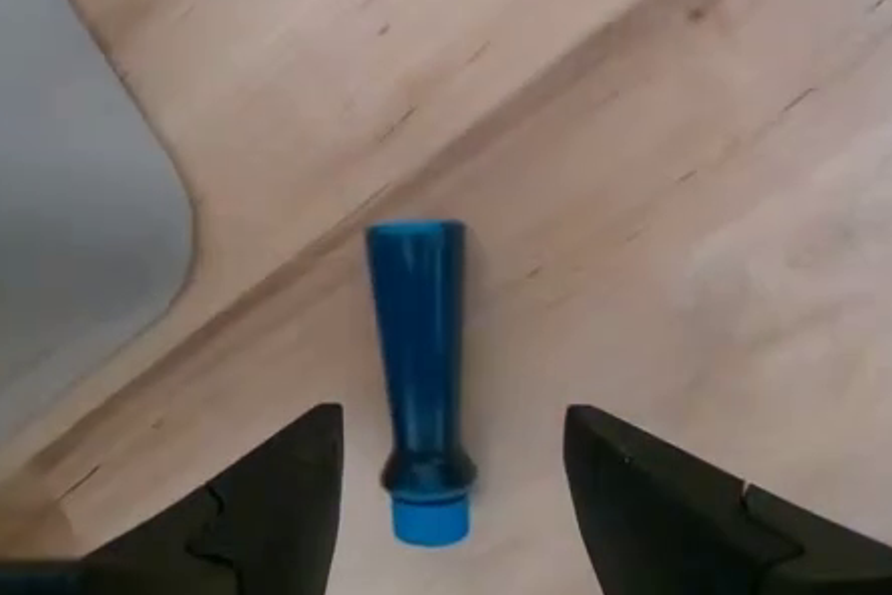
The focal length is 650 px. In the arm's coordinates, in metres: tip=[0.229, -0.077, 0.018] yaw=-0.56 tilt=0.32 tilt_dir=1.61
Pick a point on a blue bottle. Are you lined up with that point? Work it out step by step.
Blue bottle: at (414, 405)
Where the gripper would land: (475, 396)
Gap right in the picture ≈ -0.011 m
Gap up in the picture ≈ 0.000 m
Picture right, in the arm's axes = (cos(yaw), sin(yaw)) = (cos(-0.56), sin(-0.56)) = (0.847, -0.531)
Picture up, in the arm's axes = (-sin(yaw), cos(yaw)) = (0.531, 0.847)
Move = gap right · picture right + gap up · picture up = -0.011 · (0.847, -0.531) + 0.000 · (0.531, 0.847) = (-0.009, 0.006) m
New position = tip + move = (0.229, -0.077) + (-0.009, 0.006) = (0.220, -0.071) m
Length of the move = √((-0.009)² + 0.006²) = 0.011 m
Lined up (within 0.02 m)? 0.011 < 0.02, so yes
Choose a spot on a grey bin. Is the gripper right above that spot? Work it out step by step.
Grey bin: at (15, 222)
Where the gripper would land: (475, 396)
Gap right in the picture ≈ -0.069 m
Gap up in the picture ≈ 0.036 m
Picture right, in the arm's axes = (cos(yaw), sin(yaw)) = (cos(-0.56), sin(-0.56)) = (0.847, -0.531)
Picture up, in the arm's axes = (-sin(yaw), cos(yaw)) = (0.531, 0.847)
Move = gap right · picture right + gap up · picture up = -0.069 · (0.847, -0.531) + 0.036 · (0.531, 0.847) = (-0.039, 0.067) m
New position = tip + move = (0.229, -0.077) + (-0.039, 0.067) = (0.190, -0.010) m
Length of the move = √((-0.039)² + 0.067²) = 0.078 m
Lined up (within 0.02 m)? 0.078 ≥ 0.02, so no
